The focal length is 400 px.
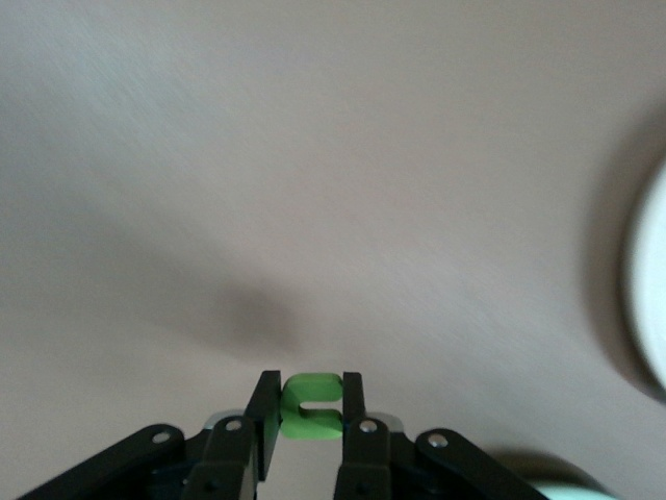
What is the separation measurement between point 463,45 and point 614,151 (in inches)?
3.89

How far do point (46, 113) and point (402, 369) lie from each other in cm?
20.7

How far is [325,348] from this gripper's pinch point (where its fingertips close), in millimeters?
42

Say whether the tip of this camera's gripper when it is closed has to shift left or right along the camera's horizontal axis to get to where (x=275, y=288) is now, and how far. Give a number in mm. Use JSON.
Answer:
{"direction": "left", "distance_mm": 20}

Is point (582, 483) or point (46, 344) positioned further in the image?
point (582, 483)

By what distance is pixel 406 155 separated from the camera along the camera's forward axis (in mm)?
199

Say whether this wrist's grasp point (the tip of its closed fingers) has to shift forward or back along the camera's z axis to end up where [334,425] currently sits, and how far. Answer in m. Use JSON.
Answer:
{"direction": "back", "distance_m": 0.018}

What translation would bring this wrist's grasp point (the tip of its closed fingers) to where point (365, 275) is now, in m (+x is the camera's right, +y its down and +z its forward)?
(0.025, -0.052, 0.038)

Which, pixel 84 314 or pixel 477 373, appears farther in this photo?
pixel 477 373

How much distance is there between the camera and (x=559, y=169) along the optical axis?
0.686 feet

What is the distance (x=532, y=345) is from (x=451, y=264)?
2.55 inches

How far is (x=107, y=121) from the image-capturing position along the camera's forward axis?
18.2 centimetres

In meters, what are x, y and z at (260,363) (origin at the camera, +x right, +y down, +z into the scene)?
(-0.038, 0.054, 0.200)

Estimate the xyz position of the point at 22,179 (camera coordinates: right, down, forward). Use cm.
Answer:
(-14.2, -3.4, 18.0)

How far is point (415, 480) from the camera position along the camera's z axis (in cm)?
10.6

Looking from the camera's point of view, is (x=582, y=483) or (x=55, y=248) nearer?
(x=55, y=248)

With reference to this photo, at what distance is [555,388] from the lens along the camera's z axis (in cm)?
22.0

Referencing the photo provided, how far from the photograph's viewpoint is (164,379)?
7.69 inches

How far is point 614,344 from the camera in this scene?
222 mm

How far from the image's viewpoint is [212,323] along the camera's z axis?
196 mm

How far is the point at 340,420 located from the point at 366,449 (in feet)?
0.140

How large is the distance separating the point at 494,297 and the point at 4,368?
0.241m

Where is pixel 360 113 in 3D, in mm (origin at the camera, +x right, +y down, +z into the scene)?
(12, -68, 195)

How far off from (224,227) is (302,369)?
8.0 cm

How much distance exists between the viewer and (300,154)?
19.3 cm
